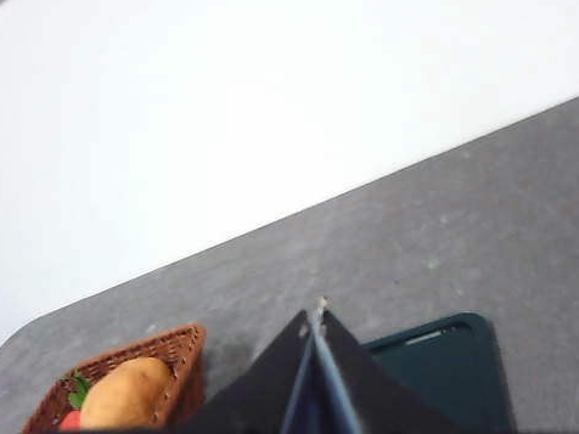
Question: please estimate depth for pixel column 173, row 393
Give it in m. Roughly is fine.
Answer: roughly 0.47 metres

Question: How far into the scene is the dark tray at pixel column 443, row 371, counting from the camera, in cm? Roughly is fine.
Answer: roughly 41 centimetres

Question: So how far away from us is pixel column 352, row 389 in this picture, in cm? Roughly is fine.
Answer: roughly 9 centimetres

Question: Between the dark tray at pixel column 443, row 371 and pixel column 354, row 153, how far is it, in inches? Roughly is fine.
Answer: roughly 17 inches

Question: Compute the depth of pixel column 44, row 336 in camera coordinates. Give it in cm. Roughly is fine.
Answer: roughly 95 centimetres

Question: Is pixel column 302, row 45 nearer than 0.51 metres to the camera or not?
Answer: no

